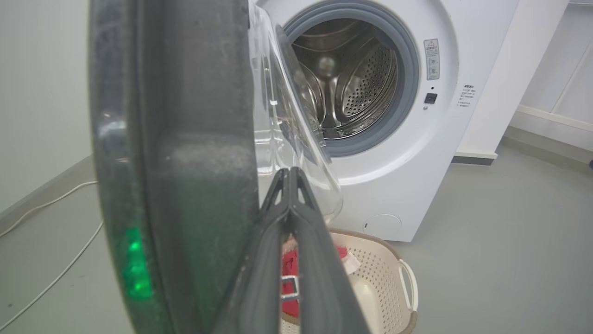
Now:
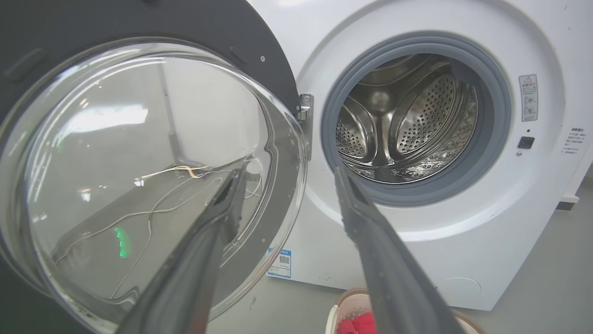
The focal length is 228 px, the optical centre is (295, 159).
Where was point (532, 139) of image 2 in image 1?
[435, 95]
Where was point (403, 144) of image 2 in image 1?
[348, 107]
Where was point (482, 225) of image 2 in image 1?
[398, 169]
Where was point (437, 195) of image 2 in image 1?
[363, 145]
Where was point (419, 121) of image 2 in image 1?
[362, 86]
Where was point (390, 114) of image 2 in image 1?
[335, 79]
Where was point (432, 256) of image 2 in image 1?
[361, 197]
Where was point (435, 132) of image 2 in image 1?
[375, 96]
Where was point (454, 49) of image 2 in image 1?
[371, 15]
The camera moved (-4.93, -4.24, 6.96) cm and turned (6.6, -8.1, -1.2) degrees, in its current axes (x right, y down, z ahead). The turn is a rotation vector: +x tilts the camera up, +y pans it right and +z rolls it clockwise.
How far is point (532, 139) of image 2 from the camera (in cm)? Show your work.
Match in image 1: (435, 95)
Lens distortion: too large to triangulate
Estimated depth: about 39.3 cm
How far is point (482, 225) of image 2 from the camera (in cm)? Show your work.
Match in image 1: (398, 169)
Lens distortion: too large to triangulate
Estimated depth: about 46.0 cm
